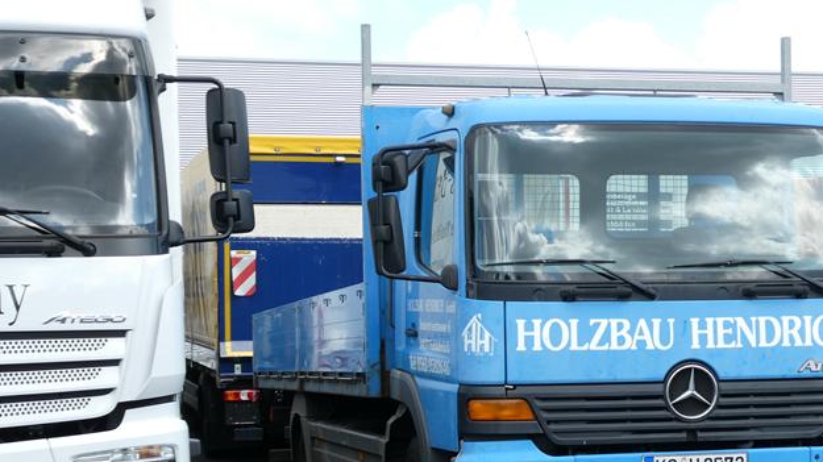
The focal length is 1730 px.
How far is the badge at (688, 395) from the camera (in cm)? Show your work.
Endpoints: (691, 361), (691, 421)
Physical size ≈ 28.2 cm
Apparent size = 421 - 361 = 60 px
Distance from the camera = focal length · physical size / apparent size = 1730 · 28.2 / 60 = 813.1 cm
